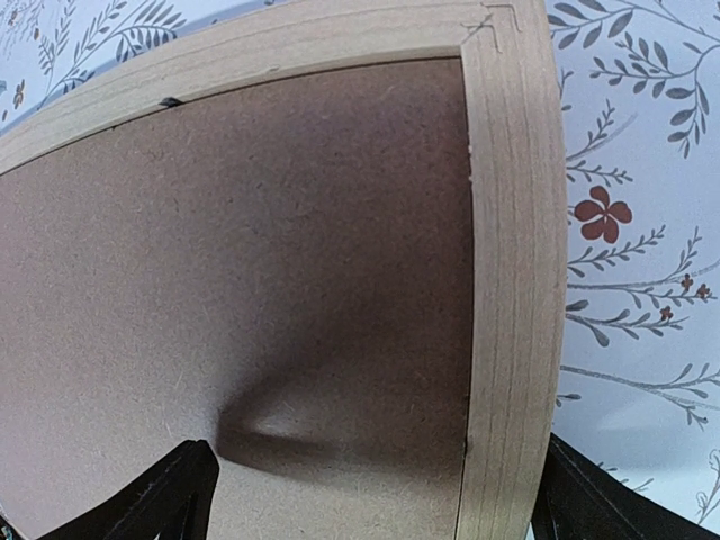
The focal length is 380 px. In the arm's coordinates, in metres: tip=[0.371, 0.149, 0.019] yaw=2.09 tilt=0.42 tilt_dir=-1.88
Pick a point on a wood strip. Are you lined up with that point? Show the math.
Wood strip: pixel (511, 84)
Going straight down, the gripper lands at: (372, 453)
Gap right in the picture ≈ 0.035 m
Gap up in the picture ≈ 0.094 m
Picture right, in the arm's axes = (cos(yaw), sin(yaw)) = (cos(2.09), sin(2.09)) = (-0.496, 0.868)
Picture up, in the arm's axes = (-sin(yaw), cos(yaw)) = (-0.868, -0.496)
Move = gap right · picture right + gap up · picture up = 0.035 · (-0.496, 0.868) + 0.094 · (-0.868, -0.496) = (-0.099, -0.016) m
Target = tip + move = (0.371, 0.149) + (-0.099, -0.016) = (0.272, 0.133) m
Distance to move = √((-0.099)² + (-0.016)²) = 0.100 m
Lined up (within 0.02 m)? 0.100 ≥ 0.02, so no
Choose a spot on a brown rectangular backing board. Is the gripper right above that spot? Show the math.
Brown rectangular backing board: pixel (236, 269)
Going straight down, the gripper lands at: (372, 453)
Gap right in the picture ≈ -0.038 m
Gap up in the picture ≈ 0.050 m
Picture right, in the arm's axes = (cos(yaw), sin(yaw)) = (cos(2.09), sin(2.09)) = (-0.496, 0.868)
Picture up, in the arm's axes = (-sin(yaw), cos(yaw)) = (-0.868, -0.496)
Move = gap right · picture right + gap up · picture up = -0.038 · (-0.496, 0.868) + 0.050 · (-0.868, -0.496) = (-0.025, -0.058) m
Target = tip + move = (0.371, 0.149) + (-0.025, -0.058) = (0.346, 0.091) m
Distance to move = √((-0.025)² + (-0.058)²) = 0.063 m
Lined up (within 0.02 m)? 0.063 ≥ 0.02, so no
